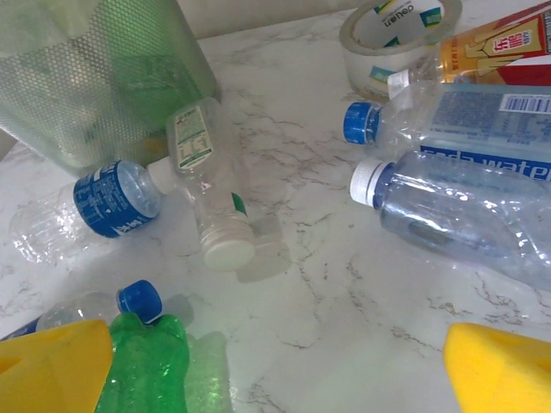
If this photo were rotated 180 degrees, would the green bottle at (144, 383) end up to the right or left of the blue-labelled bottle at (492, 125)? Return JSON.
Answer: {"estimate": "right"}
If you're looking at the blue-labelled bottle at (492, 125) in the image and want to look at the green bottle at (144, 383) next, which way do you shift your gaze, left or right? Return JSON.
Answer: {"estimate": "left"}
